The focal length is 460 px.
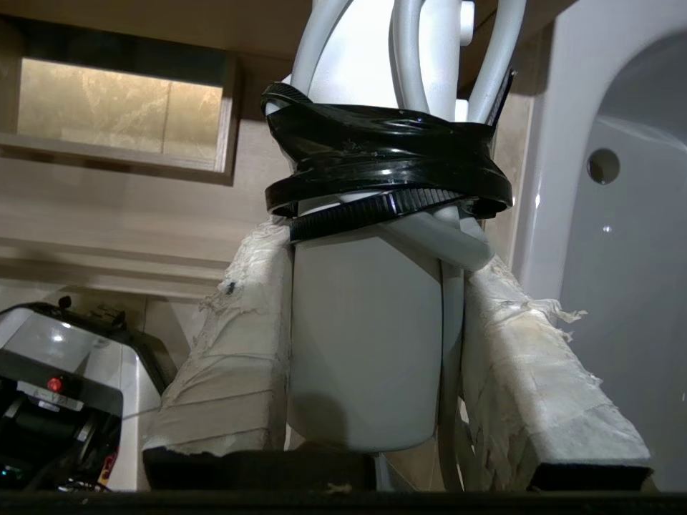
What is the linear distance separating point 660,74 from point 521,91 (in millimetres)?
363

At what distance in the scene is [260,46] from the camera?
0.645 metres

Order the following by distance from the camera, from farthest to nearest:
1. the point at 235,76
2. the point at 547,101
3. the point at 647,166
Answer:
1. the point at 647,166
2. the point at 235,76
3. the point at 547,101

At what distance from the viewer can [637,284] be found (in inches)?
40.47

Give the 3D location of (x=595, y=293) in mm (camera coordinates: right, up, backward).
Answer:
(545, -79, -1011)

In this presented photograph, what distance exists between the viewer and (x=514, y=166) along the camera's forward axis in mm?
622

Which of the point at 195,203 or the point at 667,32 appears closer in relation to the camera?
the point at 667,32

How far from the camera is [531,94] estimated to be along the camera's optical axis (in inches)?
24.47

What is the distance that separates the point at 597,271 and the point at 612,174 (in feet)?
0.695

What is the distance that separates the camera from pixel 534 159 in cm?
61.6

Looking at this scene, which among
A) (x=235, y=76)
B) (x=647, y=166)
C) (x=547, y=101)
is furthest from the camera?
(x=647, y=166)

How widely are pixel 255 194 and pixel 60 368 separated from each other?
19.76 inches

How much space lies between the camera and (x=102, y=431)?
0.922 meters

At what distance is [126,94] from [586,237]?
991 millimetres

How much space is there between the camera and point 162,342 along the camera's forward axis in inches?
43.92

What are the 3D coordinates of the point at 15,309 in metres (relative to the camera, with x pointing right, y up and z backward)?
(-0.621, -0.098, -0.845)

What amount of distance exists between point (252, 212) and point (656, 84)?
77.2 cm

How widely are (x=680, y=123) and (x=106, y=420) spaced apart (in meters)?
1.318

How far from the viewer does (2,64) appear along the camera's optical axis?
0.761 metres

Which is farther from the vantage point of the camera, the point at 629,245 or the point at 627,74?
the point at 629,245

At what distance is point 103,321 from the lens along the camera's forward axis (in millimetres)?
938

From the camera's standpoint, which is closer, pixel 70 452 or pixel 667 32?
pixel 667 32

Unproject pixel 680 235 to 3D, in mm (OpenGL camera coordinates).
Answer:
(748, 49, -1035)
